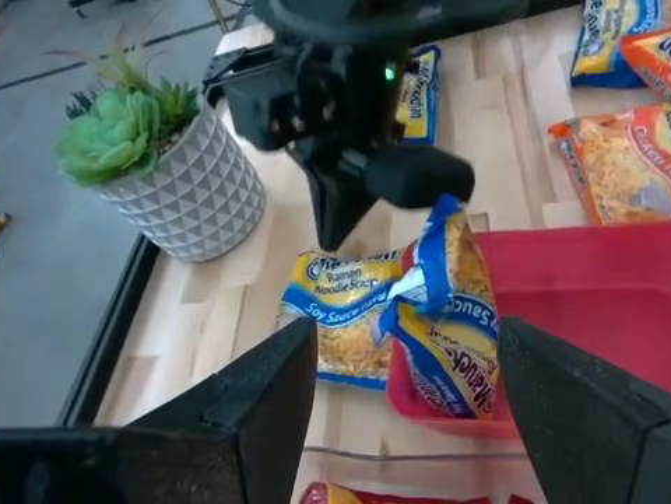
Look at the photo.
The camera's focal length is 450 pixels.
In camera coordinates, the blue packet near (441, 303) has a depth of 22.1 cm.
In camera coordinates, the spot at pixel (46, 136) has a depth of 293.9 cm.
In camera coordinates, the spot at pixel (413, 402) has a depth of 26.9 cm.
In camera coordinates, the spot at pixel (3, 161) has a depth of 295.4 cm.
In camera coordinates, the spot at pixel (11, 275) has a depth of 223.5 cm.
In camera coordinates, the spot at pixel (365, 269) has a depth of 35.3 cm.
